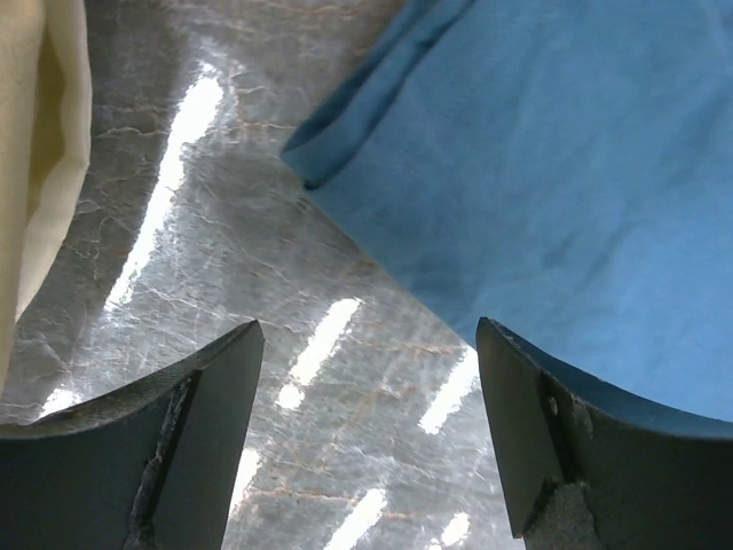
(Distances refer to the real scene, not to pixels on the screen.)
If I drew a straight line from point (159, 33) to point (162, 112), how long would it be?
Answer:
0.8 inches
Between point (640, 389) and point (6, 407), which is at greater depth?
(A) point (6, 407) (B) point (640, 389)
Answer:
(B) point (640, 389)
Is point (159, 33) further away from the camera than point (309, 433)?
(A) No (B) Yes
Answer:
(A) No
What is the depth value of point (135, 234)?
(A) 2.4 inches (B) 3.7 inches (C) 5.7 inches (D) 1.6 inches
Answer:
(C) 5.7 inches
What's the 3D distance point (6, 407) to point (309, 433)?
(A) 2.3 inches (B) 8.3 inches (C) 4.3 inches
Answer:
(C) 4.3 inches
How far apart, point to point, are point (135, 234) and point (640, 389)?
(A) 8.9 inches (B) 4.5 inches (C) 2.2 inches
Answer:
(A) 8.9 inches
